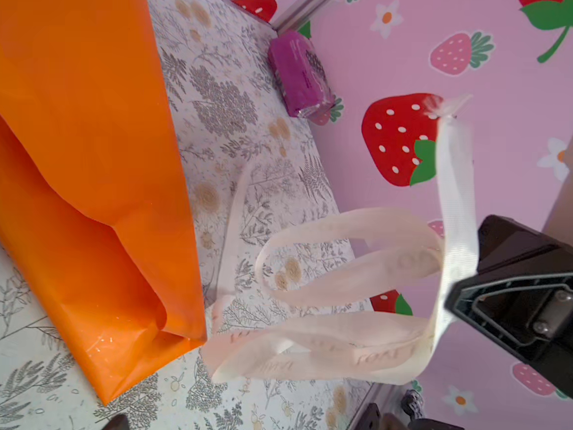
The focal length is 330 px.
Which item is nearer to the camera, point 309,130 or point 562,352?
point 562,352

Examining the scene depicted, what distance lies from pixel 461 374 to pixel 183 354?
631 mm

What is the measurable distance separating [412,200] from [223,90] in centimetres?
43.4

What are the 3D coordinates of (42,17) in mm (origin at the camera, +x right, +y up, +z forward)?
(-193, 145, 254)

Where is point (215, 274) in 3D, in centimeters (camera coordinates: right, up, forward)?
(-8.6, -6.8, 38.3)

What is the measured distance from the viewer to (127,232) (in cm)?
22.5

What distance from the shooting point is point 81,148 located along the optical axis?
0.253 metres

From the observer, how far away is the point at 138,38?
343mm

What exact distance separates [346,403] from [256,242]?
284 mm

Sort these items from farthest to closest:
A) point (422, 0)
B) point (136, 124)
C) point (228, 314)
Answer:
point (422, 0), point (228, 314), point (136, 124)

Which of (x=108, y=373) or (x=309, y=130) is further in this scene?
(x=309, y=130)

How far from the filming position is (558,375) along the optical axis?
0.201 meters

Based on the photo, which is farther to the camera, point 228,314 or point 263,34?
point 263,34

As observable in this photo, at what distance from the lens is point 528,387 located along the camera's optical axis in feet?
2.108

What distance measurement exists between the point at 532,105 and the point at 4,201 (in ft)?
2.396

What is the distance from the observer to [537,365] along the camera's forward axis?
21.0cm

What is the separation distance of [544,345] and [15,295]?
1.151ft

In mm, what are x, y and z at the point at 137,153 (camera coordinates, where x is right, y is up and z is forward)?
(-142, 53, 302)

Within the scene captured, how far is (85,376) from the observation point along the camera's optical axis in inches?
9.14

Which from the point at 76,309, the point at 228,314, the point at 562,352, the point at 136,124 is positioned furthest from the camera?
the point at 228,314

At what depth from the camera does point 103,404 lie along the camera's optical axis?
9.24 inches

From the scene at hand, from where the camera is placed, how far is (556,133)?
0.589 m

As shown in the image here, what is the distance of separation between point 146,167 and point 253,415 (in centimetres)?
27.9
